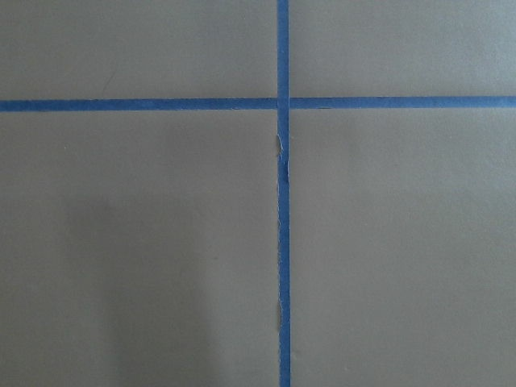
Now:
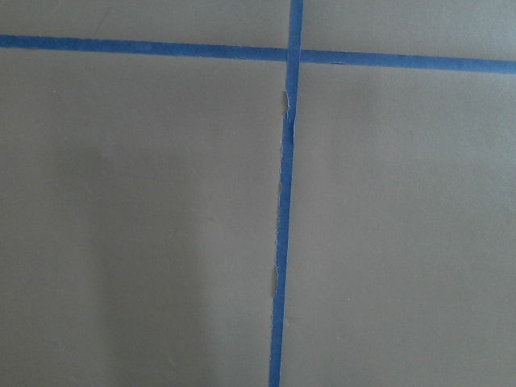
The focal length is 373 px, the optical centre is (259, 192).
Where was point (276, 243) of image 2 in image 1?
[279, 277]
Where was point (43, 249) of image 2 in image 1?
[55, 297]
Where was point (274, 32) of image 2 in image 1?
[264, 84]
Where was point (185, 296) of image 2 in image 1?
[194, 335]
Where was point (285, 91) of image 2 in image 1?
[277, 135]
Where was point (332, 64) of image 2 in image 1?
[319, 108]
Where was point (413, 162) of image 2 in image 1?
[401, 193]
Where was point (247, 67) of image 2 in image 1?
[242, 116]
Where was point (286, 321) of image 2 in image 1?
[293, 355]
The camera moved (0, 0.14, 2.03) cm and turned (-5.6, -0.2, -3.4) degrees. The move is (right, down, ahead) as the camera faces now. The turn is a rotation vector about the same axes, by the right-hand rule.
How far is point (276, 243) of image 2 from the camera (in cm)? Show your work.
In image 1: (279, 277)
Lens distortion: small
Without the rotation = (279, 277) rotated by (5.6, 0.2, 3.4) degrees = (276, 240)
Shift in y = 240 - 243 = -3 px, too small to triangulate
Depth by eye ≈ 32.3 cm
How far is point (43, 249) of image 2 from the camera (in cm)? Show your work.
In image 1: (55, 297)
Lens distortion: small
Without the rotation = (55, 297) rotated by (5.6, 0.2, 3.4) degrees = (56, 247)
Shift in x = 56 - 43 = 13 px
Pixels from centre = 56 - 259 = -203 px
Depth = (focal length * move right - pixels from centre * move ahead) / shift = (373 * 0 - (-203) * 2.03) / 13 = (0 - (-412.09)) / 13 = 412.09 / 13 = 31.7 cm
